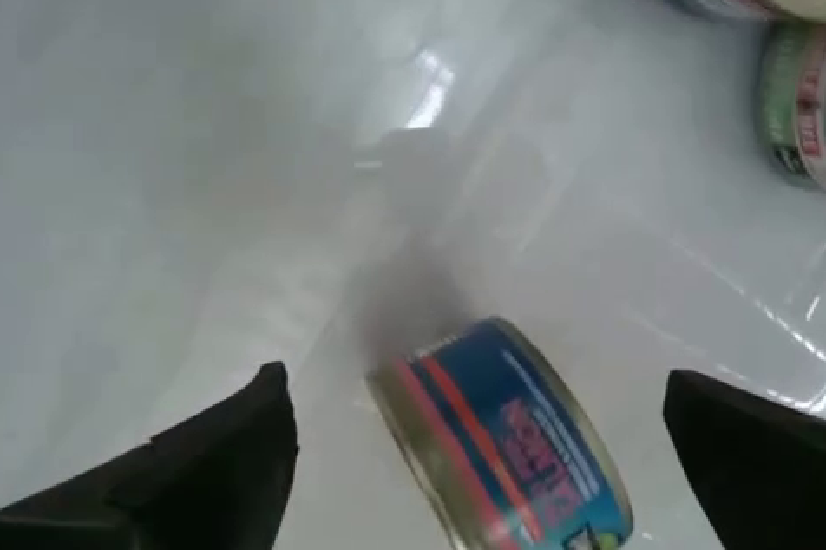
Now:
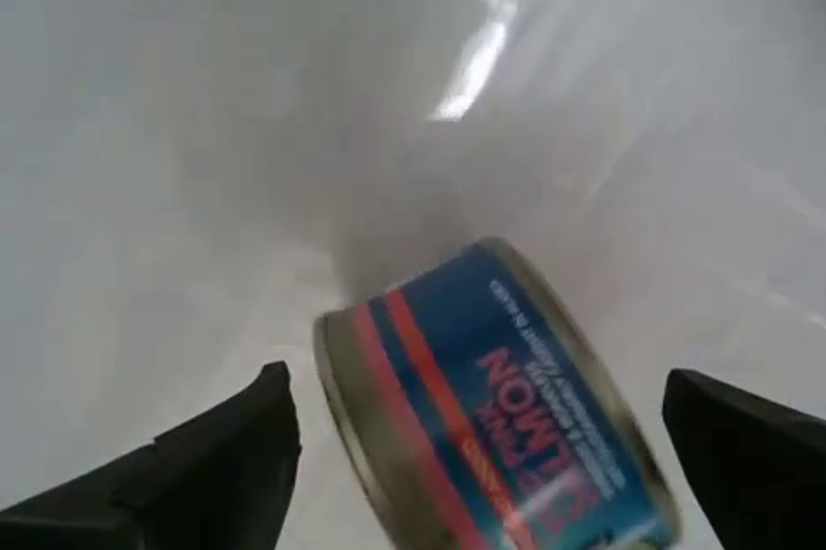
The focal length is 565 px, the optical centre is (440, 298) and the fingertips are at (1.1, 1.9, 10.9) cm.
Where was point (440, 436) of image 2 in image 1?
[476, 459]
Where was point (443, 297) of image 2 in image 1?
[470, 363]
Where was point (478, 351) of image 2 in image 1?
[499, 401]
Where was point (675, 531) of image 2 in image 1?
[630, 528]
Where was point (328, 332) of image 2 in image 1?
[384, 385]
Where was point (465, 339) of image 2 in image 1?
[489, 392]
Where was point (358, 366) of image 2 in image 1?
[412, 410]
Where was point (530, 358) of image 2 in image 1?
[536, 406]
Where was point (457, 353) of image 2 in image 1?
[484, 402]
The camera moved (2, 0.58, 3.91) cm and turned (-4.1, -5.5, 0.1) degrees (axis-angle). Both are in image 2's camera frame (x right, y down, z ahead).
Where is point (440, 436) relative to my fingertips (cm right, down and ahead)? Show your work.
Same point in image 1: (476, 459)
Lens distortion: small
Corrected for the turn = (476, 459) rotated by (4.1, 5.5, -0.1) degrees = (530, 417)
Shift in x = 530 - 440 = 90 px
Pixels from centre = 530 - 440 = 90 px
Depth = (focal length · move right - pixels from centre · move ahead) / shift = (565 · 2 - 90 · 3.91) / 90 = (1130 - 351.9) / 90 = 778.1 / 90 = 8.6 cm
Right of the camera = (x - centre x) · depth / focal length = (440 - 440) · 8.6 / 565 = 0.0 cm
Down from the camera = (y - centre y) · depth / focal length = (436 - 298) · 8.6 / 565 = 2.1 cm
Offset = (right, down, depth) - fingertips = (0.0, 2.1, 8.6) - (1.1, 1.9, 10.9) = (-1.1, 0.2, -2.3) cm
Is that point where the fingertips would close? yes
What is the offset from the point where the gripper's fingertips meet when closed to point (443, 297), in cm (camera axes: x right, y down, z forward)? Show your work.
Same point in image 1: (470, 363)
Lens distortion: small
Corrected for the turn = (470, 363) rotated by (4.1, 5.5, -0.1) degrees = (525, 323)
Shift in x = 525 - 443 = 82 px
Pixels from centre = 525 - 440 = 85 px
Depth = (focal length · move right - pixels from centre · move ahead) / shift = (565 · 2 - 85 · 3.91) / 82 = (1130 - 332.35) / 82 = 797.65 / 82 = 9.7 cm
Right of the camera = (x - centre x) · depth / focal length = (443 - 440) · 9.7 / 565 = 0.1 cm
Down from the camera = (y - centre y) · depth / focal length = (297 - 298) · 9.7 / 565 = 0.0 cm
Offset = (right, down, depth) - fingertips = (0.1, 0.0, 9.7) - (1.1, 1.9, 10.9) = (-1.0, -1.9, -1.2) cm
Is that point where the fingertips would close? no
